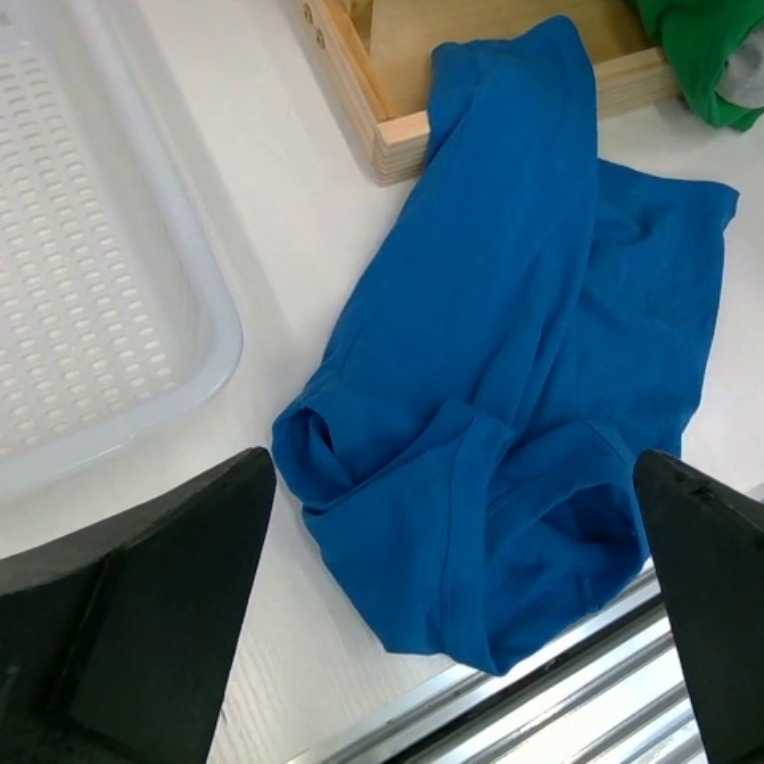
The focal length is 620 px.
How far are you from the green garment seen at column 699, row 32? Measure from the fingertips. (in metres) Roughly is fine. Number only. 0.40
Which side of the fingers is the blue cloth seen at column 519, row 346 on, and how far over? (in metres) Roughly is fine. right 0.04
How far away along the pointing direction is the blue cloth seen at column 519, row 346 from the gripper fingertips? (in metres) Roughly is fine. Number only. 0.21
